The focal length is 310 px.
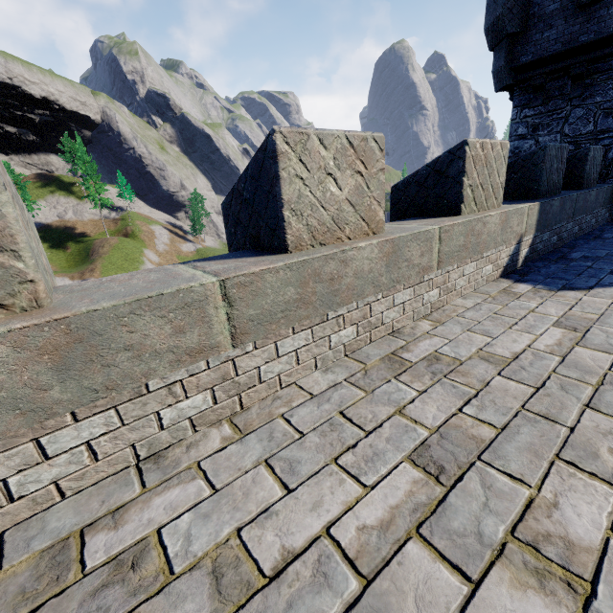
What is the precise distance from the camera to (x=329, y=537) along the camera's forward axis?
4.82 ft

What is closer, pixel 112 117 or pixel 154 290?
pixel 154 290

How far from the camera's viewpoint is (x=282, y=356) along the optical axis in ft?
8.29

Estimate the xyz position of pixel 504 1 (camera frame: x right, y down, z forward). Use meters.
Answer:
(6.11, -9.42, 9.47)

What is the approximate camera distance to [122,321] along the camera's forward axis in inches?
68.4

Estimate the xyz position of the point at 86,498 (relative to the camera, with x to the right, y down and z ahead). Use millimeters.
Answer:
(-1250, 1092, 1743)

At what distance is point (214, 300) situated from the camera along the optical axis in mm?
2049

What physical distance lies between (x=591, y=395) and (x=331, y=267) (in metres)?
2.13

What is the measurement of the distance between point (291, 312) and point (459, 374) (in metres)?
1.51

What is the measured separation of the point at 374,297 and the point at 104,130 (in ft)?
300

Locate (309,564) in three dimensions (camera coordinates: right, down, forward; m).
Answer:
(0.01, 1.14, 1.35)

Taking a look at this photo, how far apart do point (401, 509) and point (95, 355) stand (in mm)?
1821

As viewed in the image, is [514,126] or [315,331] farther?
[514,126]

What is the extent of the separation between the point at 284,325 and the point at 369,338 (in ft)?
3.68

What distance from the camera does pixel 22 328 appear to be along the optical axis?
1483 mm

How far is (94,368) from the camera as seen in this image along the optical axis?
1.70 metres

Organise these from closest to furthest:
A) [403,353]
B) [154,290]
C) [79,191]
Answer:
1. [154,290]
2. [403,353]
3. [79,191]

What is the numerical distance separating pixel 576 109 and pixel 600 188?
13.0ft

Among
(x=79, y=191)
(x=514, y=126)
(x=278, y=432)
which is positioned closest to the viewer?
(x=278, y=432)

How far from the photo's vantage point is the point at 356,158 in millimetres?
2906

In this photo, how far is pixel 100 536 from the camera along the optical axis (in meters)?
1.55

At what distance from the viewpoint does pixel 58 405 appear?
1.64 meters

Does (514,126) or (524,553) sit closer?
(524,553)
